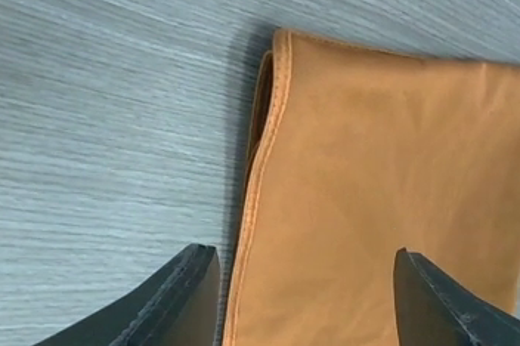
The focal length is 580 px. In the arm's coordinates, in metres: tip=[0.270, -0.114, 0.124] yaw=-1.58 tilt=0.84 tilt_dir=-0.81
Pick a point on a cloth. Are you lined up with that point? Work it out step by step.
Cloth: at (383, 153)
Going straight down, the gripper lands at: (130, 160)
Error right in the image ≈ 0.141 m
Error up in the image ≈ -0.023 m
Image right, in the arm's axes = (cos(yaw), sin(yaw)) = (cos(-1.58), sin(-1.58)) = (-0.009, -1.000)
Image up, in the arm's axes = (-sin(yaw), cos(yaw)) = (1.000, -0.009)
Move = error right × image right + error up × image up = 0.141 × (-0.009, -1.000) + (-0.023) × (1.000, -0.009) = (-0.024, -0.141) m
New position = tip + move = (0.270, -0.114) + (-0.024, -0.141) = (0.246, -0.255) m
Length of the move = √((-0.024)² + (-0.141)²) = 0.143 m
Lined up (within 0.02 m)? 0.143 ≥ 0.02, so no
